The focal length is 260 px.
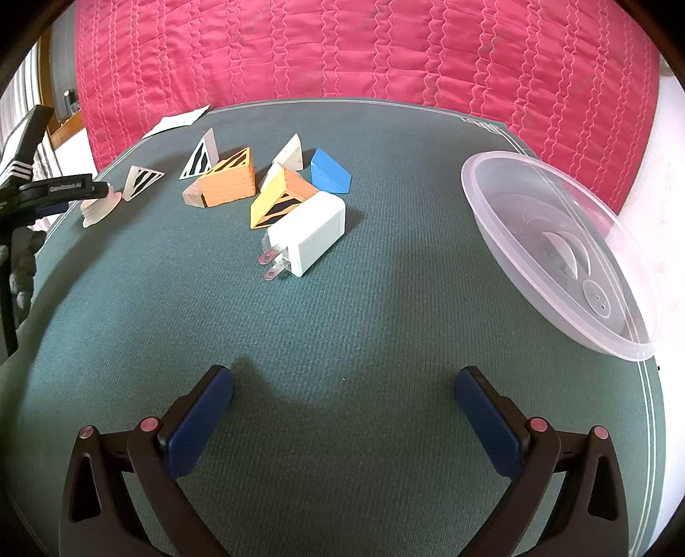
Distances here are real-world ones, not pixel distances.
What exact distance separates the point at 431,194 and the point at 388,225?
0.202ft

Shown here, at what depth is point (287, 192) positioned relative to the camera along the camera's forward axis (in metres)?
0.158

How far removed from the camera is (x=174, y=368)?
0.113 m

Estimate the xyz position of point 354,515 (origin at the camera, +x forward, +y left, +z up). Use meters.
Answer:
(0.078, -0.004, -0.090)

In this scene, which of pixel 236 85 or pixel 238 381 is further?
pixel 236 85

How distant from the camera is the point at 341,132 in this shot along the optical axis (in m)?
0.290

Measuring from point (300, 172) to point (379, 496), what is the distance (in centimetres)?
24.2

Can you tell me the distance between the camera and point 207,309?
135 mm

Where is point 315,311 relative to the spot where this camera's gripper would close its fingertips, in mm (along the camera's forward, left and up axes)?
(6, 15, 26)

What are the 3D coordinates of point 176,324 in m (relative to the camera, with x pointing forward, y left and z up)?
(0.128, 0.095, -0.020)

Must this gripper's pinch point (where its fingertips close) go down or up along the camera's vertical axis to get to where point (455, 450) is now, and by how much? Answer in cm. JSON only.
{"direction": "down", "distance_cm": 3.3}

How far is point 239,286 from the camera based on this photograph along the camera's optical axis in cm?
14.4

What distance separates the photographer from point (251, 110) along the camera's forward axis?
387 mm

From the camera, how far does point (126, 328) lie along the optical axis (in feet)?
0.409

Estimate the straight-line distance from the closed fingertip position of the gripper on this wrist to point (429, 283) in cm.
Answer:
6.5

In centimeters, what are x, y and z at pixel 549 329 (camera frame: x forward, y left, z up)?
(12.6, -12.7, -2.4)

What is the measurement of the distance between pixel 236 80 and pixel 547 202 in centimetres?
59.9

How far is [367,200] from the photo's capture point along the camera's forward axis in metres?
0.194

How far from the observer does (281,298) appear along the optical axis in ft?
0.458

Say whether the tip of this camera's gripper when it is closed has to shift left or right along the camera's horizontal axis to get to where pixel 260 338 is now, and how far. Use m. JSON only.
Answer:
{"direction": "left", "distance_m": 0.042}

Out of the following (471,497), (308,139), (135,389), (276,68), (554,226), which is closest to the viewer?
(471,497)

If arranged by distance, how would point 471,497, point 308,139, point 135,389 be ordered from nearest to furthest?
point 471,497 → point 135,389 → point 308,139

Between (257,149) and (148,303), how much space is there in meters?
0.215

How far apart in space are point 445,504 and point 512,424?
0.052m

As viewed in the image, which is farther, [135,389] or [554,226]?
[554,226]

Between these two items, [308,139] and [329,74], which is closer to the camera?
[308,139]

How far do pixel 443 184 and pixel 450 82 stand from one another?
0.361 meters
